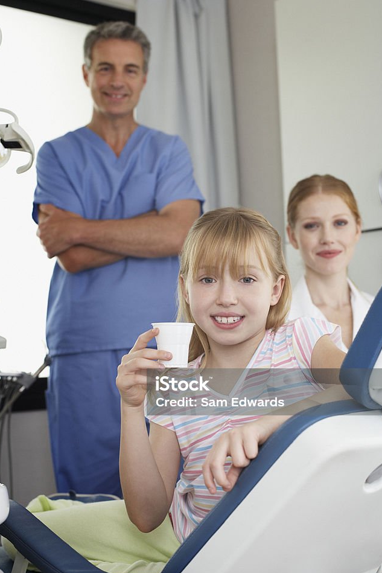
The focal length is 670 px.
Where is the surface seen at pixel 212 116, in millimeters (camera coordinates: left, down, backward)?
(-100, -806, -3181)

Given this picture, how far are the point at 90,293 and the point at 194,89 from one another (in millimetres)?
1300

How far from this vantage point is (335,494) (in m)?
0.83

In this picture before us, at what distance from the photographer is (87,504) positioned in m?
1.32

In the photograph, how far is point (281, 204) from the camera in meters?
3.02

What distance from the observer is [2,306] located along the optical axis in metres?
2.69

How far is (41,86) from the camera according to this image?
2.84 meters

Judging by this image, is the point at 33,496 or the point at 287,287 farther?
the point at 33,496

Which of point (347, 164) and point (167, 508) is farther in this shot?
point (347, 164)

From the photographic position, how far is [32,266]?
276 cm

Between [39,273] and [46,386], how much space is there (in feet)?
1.54

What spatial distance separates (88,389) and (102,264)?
423 millimetres

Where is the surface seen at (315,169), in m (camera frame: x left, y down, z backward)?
(-0.49, -0.46, -2.64)

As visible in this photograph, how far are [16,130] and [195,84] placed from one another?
196 cm

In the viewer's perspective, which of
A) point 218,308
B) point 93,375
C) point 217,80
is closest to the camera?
point 218,308

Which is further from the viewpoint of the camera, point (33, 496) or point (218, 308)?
point (33, 496)

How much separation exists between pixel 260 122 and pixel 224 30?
19.3 inches

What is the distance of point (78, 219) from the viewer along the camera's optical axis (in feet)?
7.02

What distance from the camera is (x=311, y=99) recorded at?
8.71 ft

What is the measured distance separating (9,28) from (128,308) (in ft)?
4.59

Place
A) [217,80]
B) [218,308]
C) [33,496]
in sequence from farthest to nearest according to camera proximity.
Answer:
[217,80], [33,496], [218,308]

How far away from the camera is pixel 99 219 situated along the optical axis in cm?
226

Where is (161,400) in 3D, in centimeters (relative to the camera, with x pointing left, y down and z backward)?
(5, 19, -114)
